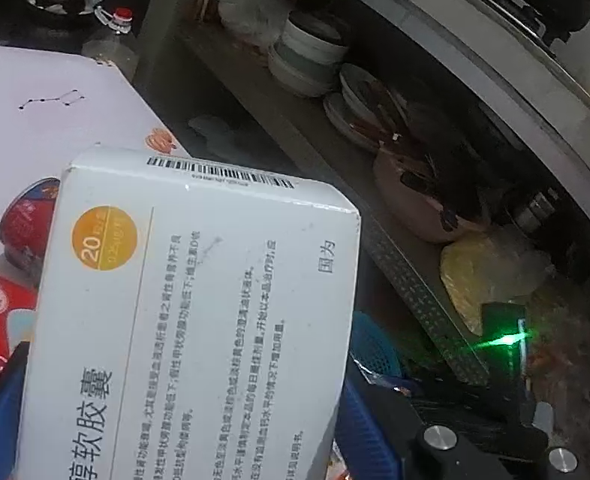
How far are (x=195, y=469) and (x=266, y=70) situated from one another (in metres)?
1.063

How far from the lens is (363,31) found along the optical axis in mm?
1266

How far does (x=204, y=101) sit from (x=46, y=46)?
514 millimetres

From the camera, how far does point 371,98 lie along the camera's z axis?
2.766 ft

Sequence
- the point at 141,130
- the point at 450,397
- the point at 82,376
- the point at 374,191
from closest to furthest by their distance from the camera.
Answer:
the point at 82,376
the point at 450,397
the point at 141,130
the point at 374,191

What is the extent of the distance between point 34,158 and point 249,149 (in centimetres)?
103.1

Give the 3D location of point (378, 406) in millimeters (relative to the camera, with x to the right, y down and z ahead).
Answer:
(19, 34, 91)

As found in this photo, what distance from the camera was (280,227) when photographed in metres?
0.096

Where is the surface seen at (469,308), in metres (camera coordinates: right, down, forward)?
(0.313, 0.117, 0.769)

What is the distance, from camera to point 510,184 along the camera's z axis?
102.3 centimetres

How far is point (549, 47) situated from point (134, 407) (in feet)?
3.052

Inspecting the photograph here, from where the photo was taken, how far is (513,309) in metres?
0.301

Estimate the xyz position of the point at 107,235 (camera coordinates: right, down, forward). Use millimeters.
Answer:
(-37, -1, 87)

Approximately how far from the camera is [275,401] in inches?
3.49

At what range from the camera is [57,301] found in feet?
0.267

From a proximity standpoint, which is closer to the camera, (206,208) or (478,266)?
(206,208)

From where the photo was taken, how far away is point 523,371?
290 millimetres

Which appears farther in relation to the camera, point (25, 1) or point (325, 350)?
point (25, 1)

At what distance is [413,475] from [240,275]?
52 mm

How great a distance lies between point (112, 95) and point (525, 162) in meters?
0.886

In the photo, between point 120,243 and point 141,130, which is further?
point 141,130

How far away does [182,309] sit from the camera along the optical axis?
0.284ft

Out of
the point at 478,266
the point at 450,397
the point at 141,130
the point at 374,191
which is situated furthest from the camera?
the point at 374,191
